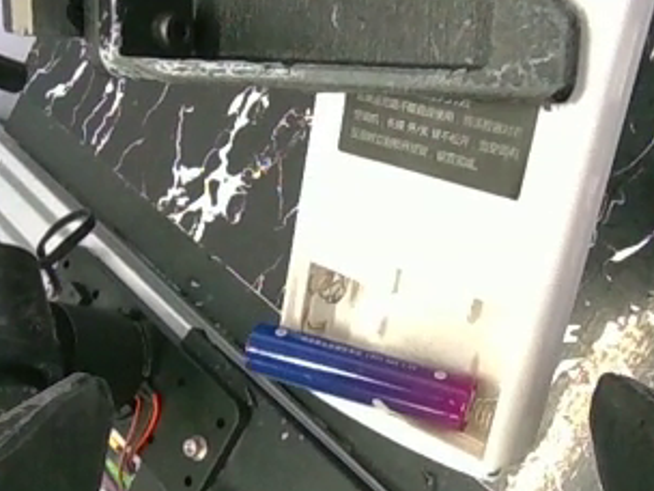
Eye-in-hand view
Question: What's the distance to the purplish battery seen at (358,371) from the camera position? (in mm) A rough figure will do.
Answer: 149 millimeters

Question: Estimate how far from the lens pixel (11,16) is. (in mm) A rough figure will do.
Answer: 153 millimeters

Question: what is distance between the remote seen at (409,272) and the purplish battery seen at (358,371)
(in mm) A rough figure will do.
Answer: 20 millimeters

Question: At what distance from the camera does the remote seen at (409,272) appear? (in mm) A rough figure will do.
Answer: 145 millimeters

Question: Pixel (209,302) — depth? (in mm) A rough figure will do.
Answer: 510 millimeters

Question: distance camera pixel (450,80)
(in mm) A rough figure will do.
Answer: 125 millimeters

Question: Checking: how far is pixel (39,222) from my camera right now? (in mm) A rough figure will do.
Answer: 615 millimeters

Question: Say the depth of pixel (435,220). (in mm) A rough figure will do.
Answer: 140 millimeters

